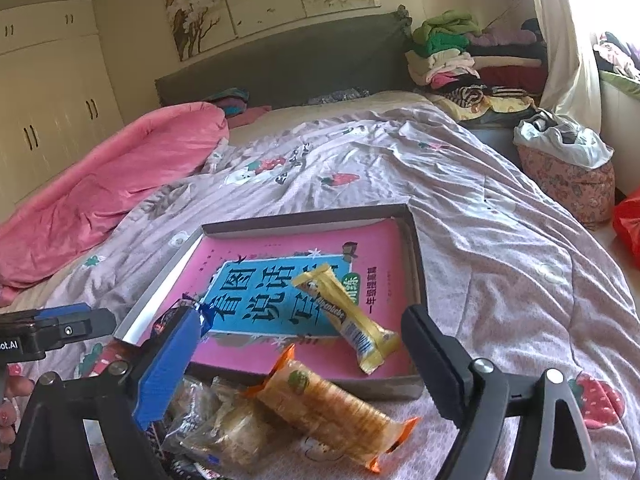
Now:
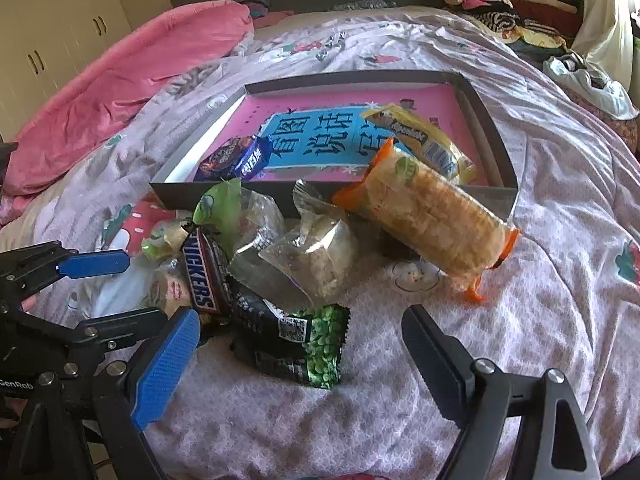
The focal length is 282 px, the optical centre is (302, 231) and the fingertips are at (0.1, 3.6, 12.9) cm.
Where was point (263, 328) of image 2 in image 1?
out of view
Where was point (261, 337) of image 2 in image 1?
out of view
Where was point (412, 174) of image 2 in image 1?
[304, 385]
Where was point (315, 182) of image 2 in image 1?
[235, 372]
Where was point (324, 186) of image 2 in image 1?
[242, 376]
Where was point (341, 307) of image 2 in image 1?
out of view
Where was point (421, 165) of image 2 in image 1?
[313, 376]
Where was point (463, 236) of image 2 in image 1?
[352, 434]
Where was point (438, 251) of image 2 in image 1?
[330, 444]
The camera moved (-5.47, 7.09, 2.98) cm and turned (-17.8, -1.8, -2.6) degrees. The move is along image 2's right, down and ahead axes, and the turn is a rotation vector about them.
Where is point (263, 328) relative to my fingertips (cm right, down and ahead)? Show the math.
In image 1: out of view, so can't triangulate
Depth by eye ≈ 12.9 cm
Right of the camera ≈ -1.9 cm
Down from the camera ≈ 4.6 cm
Offset = (right, down, depth) - fingertips = (-1.9, 4.6, 12.9) - (0.1, 3.6, 12.9) = (-2.0, 1.0, 0.0) cm
Would closing now pinch that exact spot? maybe
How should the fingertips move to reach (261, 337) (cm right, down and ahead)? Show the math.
In image 1: out of view, so can't triangulate
Depth by eye ≈ 13.0 cm
Right of the camera ≈ -2.0 cm
Down from the camera ≈ 5.2 cm
Offset = (right, down, depth) - fingertips = (-2.0, 5.2, 13.0) - (0.1, 3.6, 12.9) = (-2.1, 1.6, 0.1) cm
Would closing now pinch that exact spot? maybe
